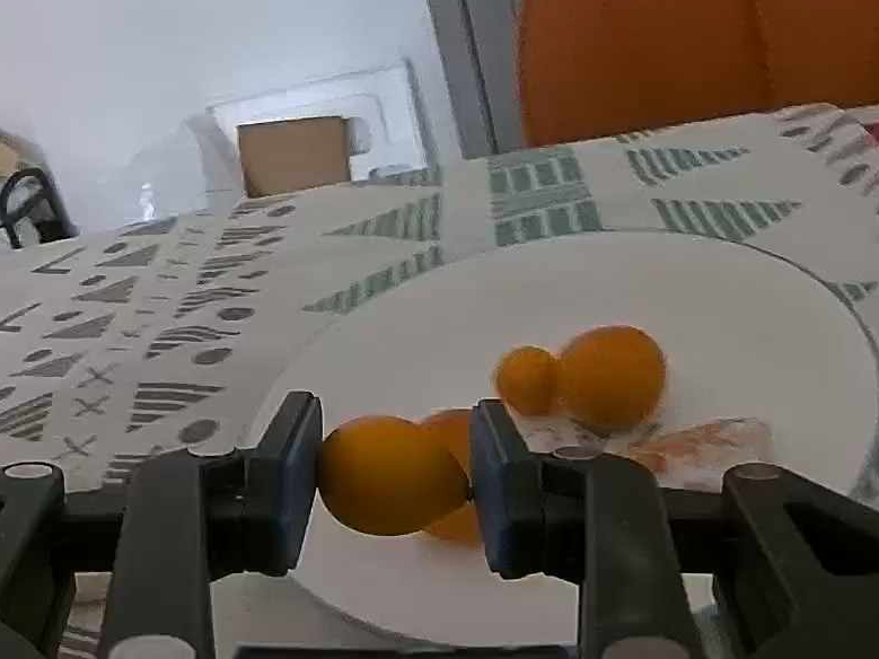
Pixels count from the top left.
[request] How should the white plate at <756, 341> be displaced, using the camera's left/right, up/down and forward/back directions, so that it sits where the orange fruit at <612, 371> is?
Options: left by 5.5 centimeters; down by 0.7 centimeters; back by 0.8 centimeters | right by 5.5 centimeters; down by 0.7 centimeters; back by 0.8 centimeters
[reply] left by 5.5 centimeters; down by 0.7 centimeters; back by 0.8 centimeters
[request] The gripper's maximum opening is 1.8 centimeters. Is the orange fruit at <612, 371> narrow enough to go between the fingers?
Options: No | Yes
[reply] No
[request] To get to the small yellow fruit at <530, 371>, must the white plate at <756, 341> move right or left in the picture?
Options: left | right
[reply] left
